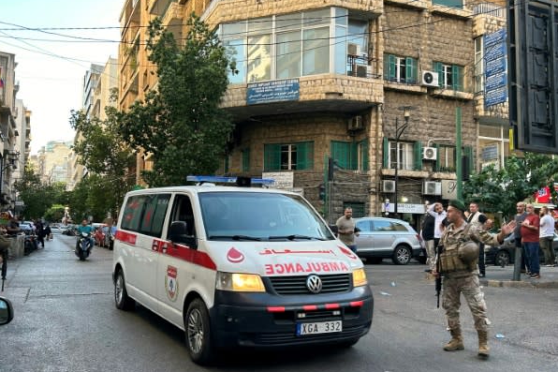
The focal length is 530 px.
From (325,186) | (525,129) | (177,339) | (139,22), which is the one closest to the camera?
(177,339)

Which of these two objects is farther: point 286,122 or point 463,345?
point 286,122

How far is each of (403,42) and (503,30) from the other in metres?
6.76

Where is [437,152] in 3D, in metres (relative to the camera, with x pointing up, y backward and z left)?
(1.79, -28.52, -8.45)

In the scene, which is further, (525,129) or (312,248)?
(525,129)

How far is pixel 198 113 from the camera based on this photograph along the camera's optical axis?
25.2 meters

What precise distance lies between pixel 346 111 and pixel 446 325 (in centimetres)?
2057

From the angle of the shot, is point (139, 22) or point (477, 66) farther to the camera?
point (139, 22)

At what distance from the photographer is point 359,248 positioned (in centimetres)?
1922

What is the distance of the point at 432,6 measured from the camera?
28.7 metres

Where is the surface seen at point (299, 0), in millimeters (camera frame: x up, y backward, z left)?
(8841, -25581, -955)

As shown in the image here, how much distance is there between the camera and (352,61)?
86.6ft

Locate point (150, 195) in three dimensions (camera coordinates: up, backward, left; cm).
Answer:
(-14, -774, 188)

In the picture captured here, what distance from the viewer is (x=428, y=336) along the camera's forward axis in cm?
695

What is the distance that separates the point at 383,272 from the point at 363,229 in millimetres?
3830

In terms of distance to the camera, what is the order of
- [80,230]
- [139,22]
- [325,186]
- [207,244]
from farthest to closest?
[139,22]
[325,186]
[80,230]
[207,244]

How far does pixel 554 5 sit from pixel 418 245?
9267mm

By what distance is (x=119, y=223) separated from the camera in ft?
29.4

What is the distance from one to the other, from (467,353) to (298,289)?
238 cm

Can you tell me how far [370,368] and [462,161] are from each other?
1391 cm

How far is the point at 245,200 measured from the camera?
6.37 meters

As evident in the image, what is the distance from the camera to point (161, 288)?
6576mm

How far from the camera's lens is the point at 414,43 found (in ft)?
92.7
